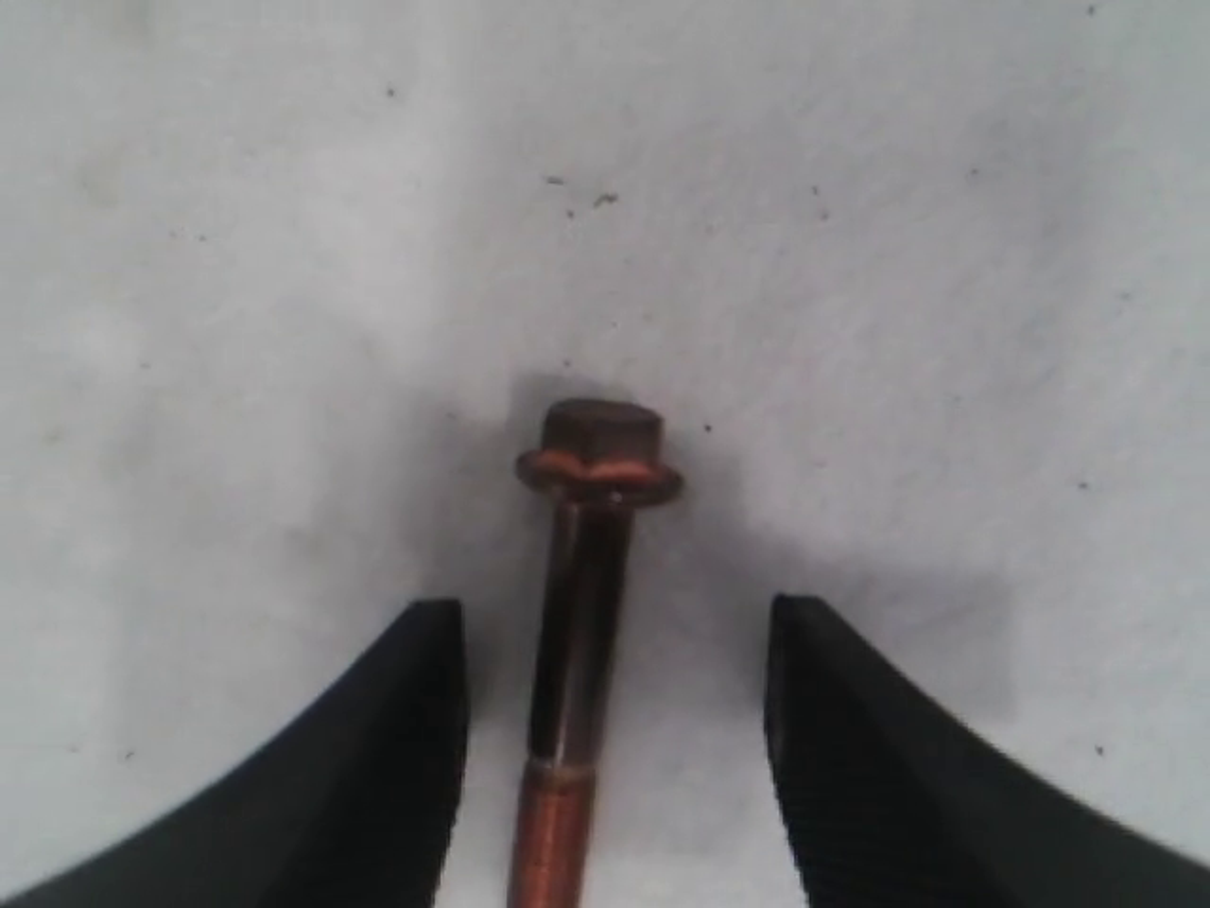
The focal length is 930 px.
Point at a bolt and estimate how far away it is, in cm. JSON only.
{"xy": [579, 627], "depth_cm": 11.5}
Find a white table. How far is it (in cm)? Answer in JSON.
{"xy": [246, 248], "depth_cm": 11.8}
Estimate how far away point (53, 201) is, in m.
0.116
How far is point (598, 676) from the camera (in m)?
0.117
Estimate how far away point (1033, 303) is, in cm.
12.3
